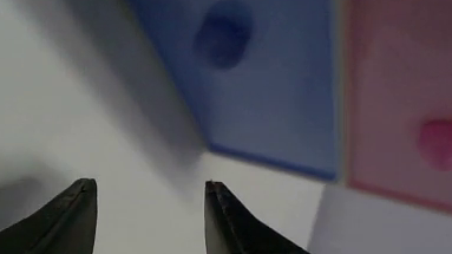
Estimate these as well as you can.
- Along the approach direction, how far must the gripper still advance to reach the pink drawer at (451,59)? Tell me briefly.
- 2.4 cm in the pointing direction.
- What lateral offset do the fingertips have to make up to be aligned with the pink drawer? Tell me briefly.
- About 9.1 cm right, I think.
